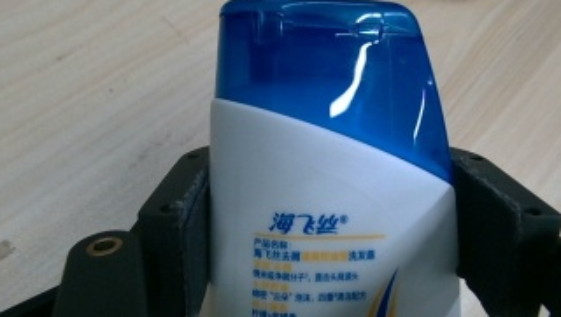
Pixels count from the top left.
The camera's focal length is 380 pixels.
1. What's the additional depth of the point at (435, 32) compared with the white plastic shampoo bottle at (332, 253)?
0.136 m
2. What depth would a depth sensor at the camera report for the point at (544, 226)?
0.066 m
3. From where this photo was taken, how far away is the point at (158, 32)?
0.179 m
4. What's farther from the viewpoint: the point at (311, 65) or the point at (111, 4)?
the point at (111, 4)
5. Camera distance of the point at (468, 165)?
0.085 m
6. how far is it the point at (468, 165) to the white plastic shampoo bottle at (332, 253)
0.039 m
